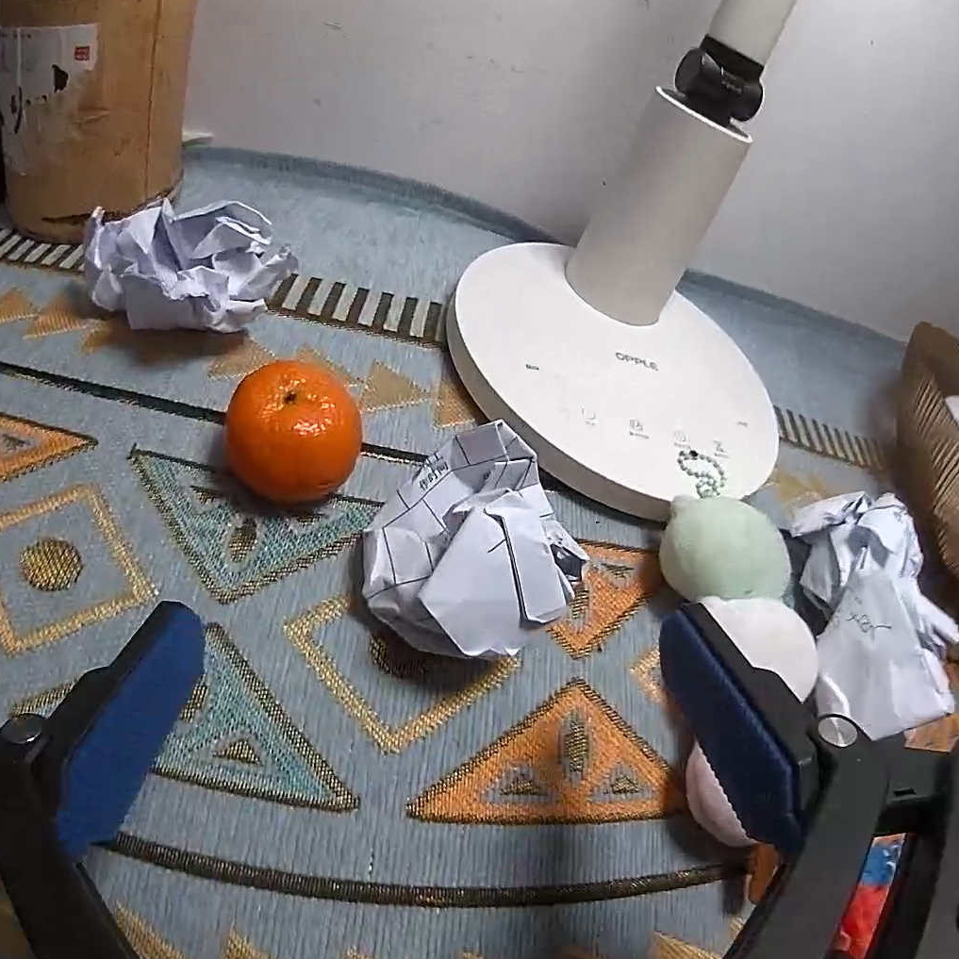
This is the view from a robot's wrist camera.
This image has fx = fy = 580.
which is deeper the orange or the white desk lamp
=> The white desk lamp
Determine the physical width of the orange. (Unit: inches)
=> About 1.4 inches
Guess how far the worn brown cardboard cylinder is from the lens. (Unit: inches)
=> About 6.2 inches
